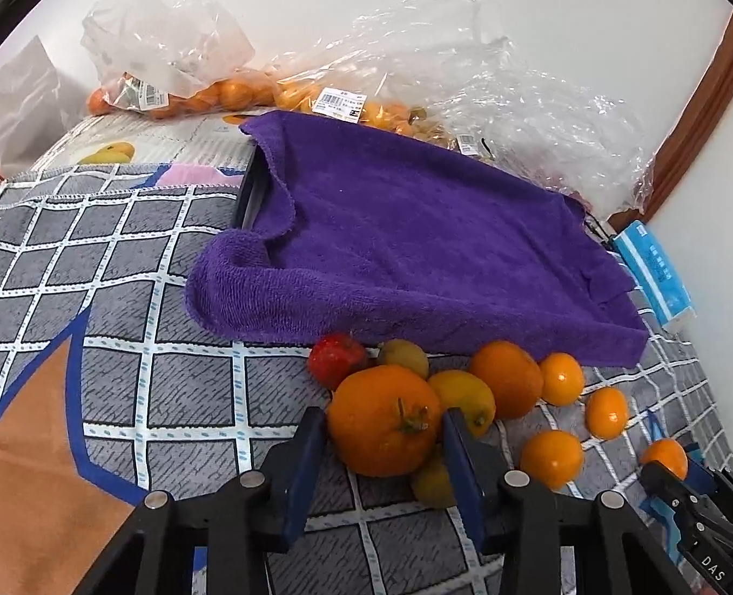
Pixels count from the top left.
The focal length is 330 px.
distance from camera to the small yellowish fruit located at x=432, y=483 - 0.10 meters.
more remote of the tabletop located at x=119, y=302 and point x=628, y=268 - Point x=628, y=268.
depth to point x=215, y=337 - 0.14 meters.
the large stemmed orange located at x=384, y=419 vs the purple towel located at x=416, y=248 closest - The large stemmed orange.
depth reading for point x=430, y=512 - 0.11 meters.
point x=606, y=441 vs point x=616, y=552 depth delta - 0.13 meters.
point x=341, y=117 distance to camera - 0.33 meters.
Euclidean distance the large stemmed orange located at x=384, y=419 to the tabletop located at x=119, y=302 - 0.13 meters.
